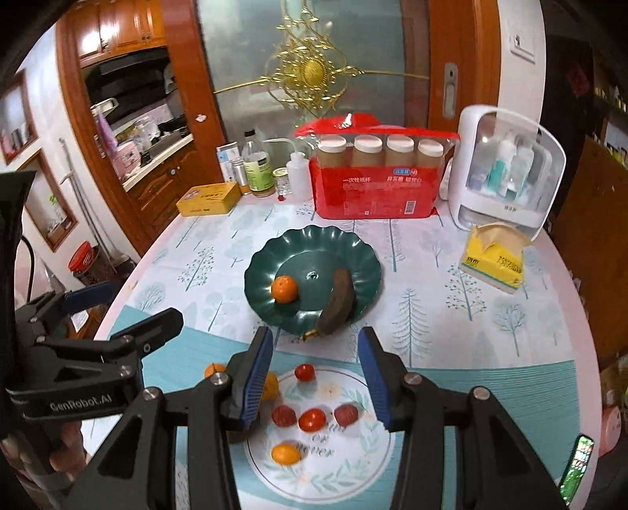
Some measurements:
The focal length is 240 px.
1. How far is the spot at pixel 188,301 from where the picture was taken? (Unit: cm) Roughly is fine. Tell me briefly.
I'd say 43 cm.
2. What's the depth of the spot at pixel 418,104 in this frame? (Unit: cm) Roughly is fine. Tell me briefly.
It's roughly 48 cm from the lens.
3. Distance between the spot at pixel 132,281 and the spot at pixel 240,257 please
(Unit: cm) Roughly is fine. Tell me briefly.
Straight line: 32 cm.
